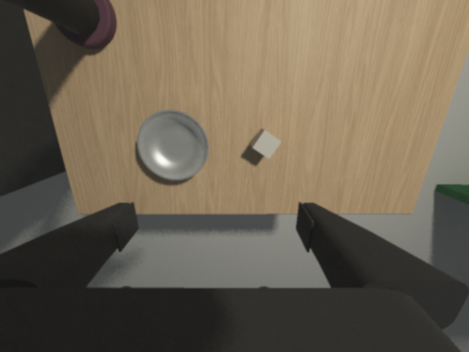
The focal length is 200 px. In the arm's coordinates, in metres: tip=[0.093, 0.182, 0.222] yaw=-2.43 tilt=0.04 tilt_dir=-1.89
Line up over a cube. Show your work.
Cube: pixel (265, 143)
Going straight down, the gripper lands at: (224, 137)
Error right in the image ≈ 0.073 m
Error up in the image ≈ -0.005 m
Image right, in the arm's axes = (cos(yaw), sin(yaw)) = (cos(-2.43), sin(-2.43)) = (-0.757, -0.653)
Image up, in the arm's axes = (-sin(yaw), cos(yaw)) = (0.653, -0.757)
Move = error right × image right + error up × image up = 0.073 × (-0.757, -0.653) + (-0.005) × (0.653, -0.757) = (-0.059, -0.044) m
Goal = tip + move = (0.093, 0.182) + (-0.059, -0.044) = (0.034, 0.138) m
Length of the move = √((-0.059)² + (-0.044)²) = 0.074 m
Lined up before moving (within 0.02 m)? 0.074 ≥ 0.02, so no
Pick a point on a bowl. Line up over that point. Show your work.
Bowl: pixel (172, 145)
Going straight down, the gripper lands at: (224, 137)
Error right in the image ≈ -0.101 m
Error up in the image ≈ -0.013 m
Image right, in the arm's axes = (cos(yaw), sin(yaw)) = (cos(-2.43), sin(-2.43)) = (-0.757, -0.653)
Image up, in the arm's axes = (-sin(yaw), cos(yaw)) = (0.653, -0.757)
Move = error right × image right + error up × image up = -0.101 × (-0.757, -0.653) + (-0.013) × (0.653, -0.757) = (0.068, 0.076) m
Goal = tip + move = (0.093, 0.182) + (0.068, 0.076) = (0.161, 0.258) m
Length of the move = √(0.068² + 0.076²) = 0.102 m
Lined up before moving (within 0.02 m)? 0.102 ≥ 0.02, so no
